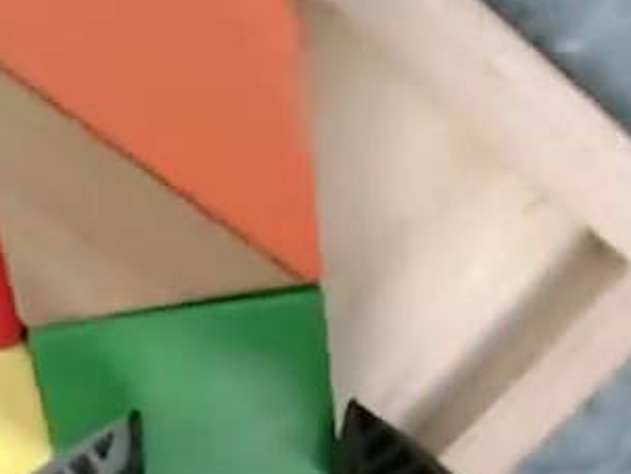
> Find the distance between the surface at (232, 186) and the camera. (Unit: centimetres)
10.2
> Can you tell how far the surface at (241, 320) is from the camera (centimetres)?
10.9
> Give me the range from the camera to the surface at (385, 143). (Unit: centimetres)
10.3
